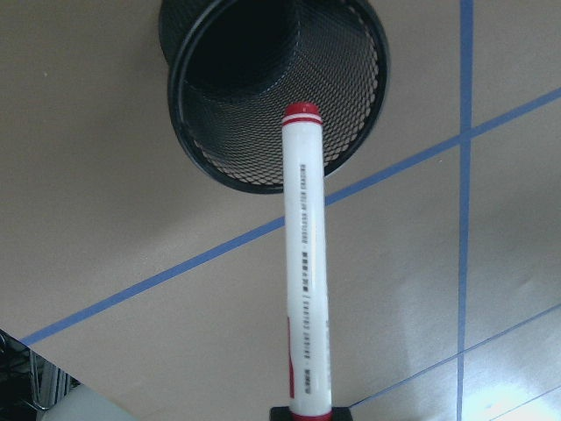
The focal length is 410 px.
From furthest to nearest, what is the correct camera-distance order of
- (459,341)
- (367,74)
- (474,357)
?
(474,357) > (459,341) > (367,74)

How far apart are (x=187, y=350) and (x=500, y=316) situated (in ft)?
1.43

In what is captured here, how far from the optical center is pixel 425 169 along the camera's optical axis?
1.165 feet

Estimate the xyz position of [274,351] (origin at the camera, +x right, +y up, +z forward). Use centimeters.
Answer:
(-0.6, -15.7, 46.1)

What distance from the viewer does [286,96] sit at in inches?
9.78

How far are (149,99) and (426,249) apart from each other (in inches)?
12.33

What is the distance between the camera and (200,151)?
0.568 ft

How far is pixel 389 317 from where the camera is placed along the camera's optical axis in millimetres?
490

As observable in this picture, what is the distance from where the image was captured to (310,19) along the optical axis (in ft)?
0.73

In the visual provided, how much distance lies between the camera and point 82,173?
265 mm

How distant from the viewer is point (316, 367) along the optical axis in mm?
134

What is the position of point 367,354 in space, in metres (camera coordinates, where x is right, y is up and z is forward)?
(0.113, -0.186, 0.530)

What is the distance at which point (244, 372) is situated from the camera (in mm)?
469

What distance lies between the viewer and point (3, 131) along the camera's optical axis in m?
0.23

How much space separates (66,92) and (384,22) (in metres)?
0.20

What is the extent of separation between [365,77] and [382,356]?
17.83 inches

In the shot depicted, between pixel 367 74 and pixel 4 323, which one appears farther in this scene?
pixel 4 323

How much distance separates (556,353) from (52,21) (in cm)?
89.2

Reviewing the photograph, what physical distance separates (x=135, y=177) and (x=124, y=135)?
0.105 feet

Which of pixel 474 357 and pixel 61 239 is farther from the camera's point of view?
pixel 474 357

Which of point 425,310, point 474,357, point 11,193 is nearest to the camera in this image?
point 11,193

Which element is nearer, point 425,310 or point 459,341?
point 425,310

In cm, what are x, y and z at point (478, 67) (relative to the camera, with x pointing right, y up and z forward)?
(14.9, 10.9, 30.6)
